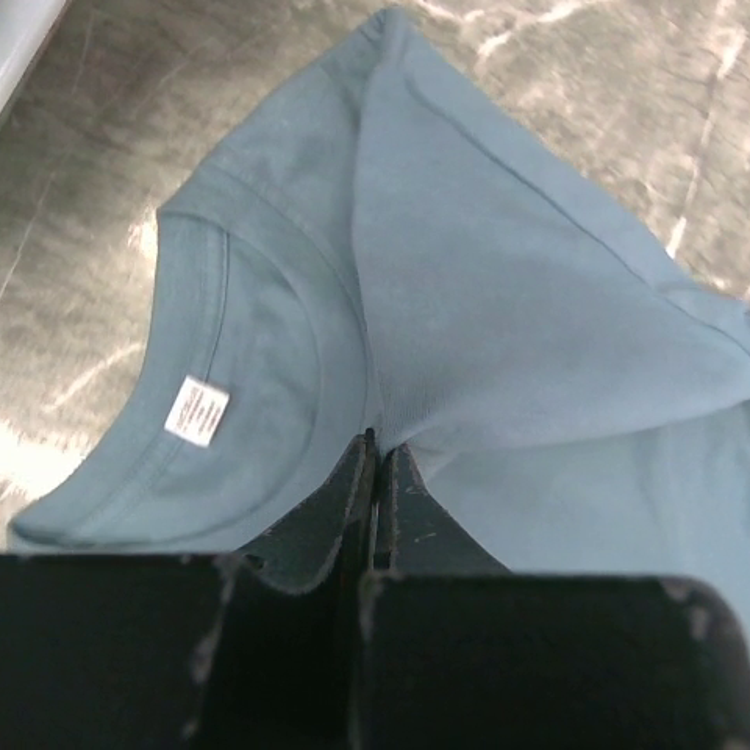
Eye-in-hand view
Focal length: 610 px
1. Which direction, right or left, gets the ribbed collar over to the grey-blue t-shirt at (536, 313)?
right
2. Is the grey-blue t-shirt at (536, 313) sitting left or right of the label in the photo?
right
3. Would the robot find the label narrow enough for its fingers, which open to 52 mm?
yep
